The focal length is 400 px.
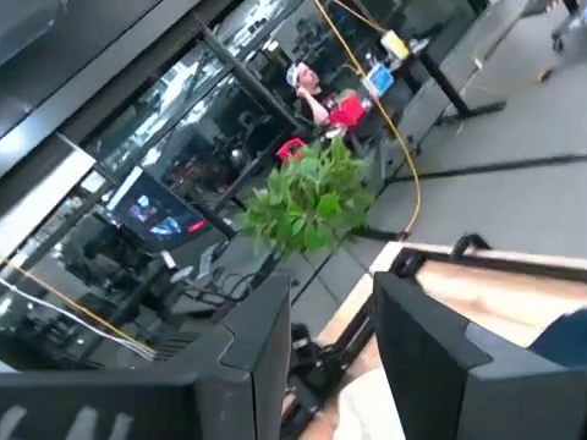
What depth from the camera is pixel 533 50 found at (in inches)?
134.50

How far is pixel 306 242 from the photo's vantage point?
635 mm

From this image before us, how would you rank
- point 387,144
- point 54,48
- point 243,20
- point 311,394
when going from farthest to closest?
point 387,144, point 243,20, point 54,48, point 311,394

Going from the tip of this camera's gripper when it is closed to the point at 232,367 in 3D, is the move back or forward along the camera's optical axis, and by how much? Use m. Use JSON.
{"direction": "back", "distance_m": 0.050}

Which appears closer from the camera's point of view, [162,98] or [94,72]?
[94,72]

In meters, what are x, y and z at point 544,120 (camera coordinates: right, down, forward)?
(1.650, -0.654, 2.570)

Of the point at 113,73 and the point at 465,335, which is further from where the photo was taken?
the point at 113,73

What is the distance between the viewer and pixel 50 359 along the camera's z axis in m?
3.231

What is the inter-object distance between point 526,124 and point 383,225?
3.996 ft

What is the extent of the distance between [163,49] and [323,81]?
1.355m

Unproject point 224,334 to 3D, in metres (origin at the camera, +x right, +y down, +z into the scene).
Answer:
(-0.012, 0.020, 0.071)

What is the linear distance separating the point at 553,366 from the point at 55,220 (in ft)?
12.124

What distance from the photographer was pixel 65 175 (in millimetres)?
3134

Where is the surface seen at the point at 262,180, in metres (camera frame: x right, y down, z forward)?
(-0.286, -0.364, 3.658)

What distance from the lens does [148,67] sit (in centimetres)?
323.9

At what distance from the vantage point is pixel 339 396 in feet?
2.675

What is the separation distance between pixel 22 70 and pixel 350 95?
237.9 cm

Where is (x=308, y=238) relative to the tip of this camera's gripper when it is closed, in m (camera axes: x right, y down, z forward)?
(0.013, 0.011, 0.522)

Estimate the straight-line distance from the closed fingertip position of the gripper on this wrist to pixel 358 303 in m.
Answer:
0.930

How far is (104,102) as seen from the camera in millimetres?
3163

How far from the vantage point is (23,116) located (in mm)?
2911

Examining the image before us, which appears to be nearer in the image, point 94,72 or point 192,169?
point 94,72

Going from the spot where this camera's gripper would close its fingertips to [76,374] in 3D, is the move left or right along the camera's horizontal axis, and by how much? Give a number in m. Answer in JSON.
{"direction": "left", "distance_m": 0.031}

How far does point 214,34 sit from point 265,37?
0.452 meters

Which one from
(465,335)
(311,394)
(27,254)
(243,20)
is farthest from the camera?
(243,20)

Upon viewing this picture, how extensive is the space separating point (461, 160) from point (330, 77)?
4.217 ft

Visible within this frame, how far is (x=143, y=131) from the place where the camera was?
3368mm
